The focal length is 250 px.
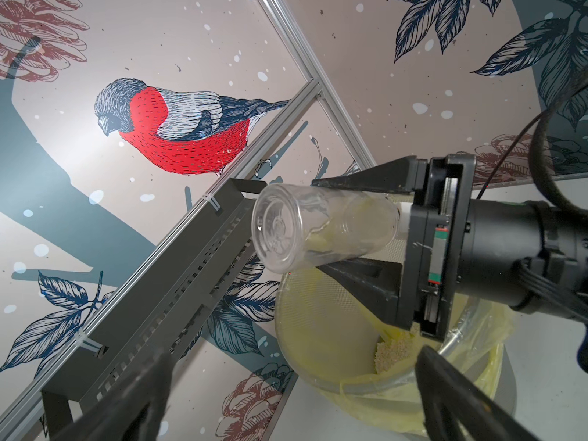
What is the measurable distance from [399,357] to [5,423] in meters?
0.569

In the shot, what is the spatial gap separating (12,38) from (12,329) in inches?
15.97

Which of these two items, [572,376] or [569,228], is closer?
[569,228]

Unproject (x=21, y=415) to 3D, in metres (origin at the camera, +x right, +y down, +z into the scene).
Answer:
(-0.357, 0.239, 0.324)

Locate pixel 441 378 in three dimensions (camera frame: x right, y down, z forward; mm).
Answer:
(47, 47, 80)

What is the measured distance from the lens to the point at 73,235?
0.402 metres

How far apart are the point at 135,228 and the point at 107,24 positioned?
34.7 centimetres

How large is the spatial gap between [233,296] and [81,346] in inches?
10.62

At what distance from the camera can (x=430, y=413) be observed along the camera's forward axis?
0.086 meters

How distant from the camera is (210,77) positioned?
544mm

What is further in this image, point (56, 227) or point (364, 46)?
point (364, 46)

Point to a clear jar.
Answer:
(325, 229)

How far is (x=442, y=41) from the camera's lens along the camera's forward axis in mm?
483

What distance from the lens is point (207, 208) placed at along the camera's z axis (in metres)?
0.475

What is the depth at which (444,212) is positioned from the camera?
0.140 meters

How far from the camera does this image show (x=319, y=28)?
602mm

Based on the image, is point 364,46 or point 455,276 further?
point 364,46

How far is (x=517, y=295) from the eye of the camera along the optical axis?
0.135m
